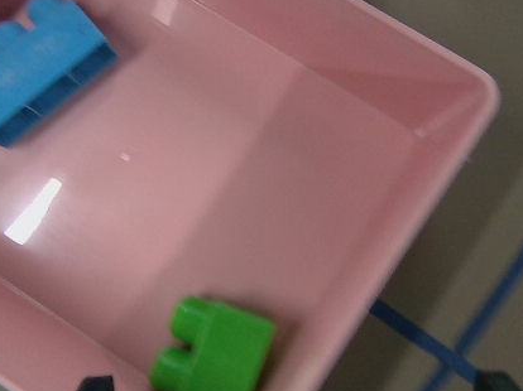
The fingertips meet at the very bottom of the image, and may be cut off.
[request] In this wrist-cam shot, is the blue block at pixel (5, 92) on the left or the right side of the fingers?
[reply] left
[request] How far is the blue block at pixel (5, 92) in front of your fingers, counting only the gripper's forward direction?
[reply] approx. 199 millimetres
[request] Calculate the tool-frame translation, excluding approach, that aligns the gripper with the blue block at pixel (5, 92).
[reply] left: 156 millimetres; up: 85 millimetres
